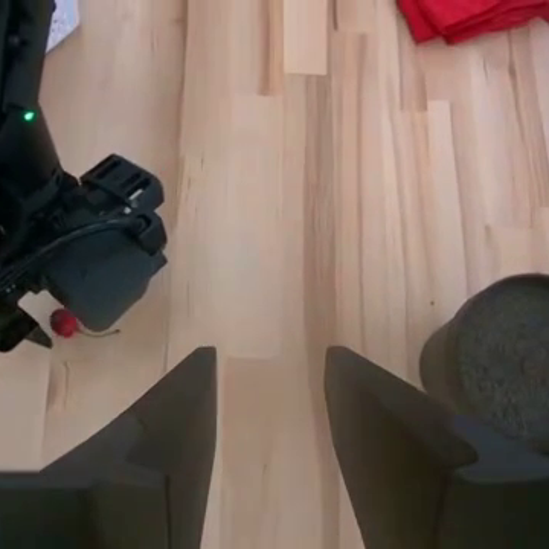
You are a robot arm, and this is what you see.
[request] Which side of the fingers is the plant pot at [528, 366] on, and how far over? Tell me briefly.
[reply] 190 mm to the right, roughly.
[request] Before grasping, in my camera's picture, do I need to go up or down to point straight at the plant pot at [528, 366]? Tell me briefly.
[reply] Down, in the camera frame.
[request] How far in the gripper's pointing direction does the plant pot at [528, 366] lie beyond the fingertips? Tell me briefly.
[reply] About 194 mm.
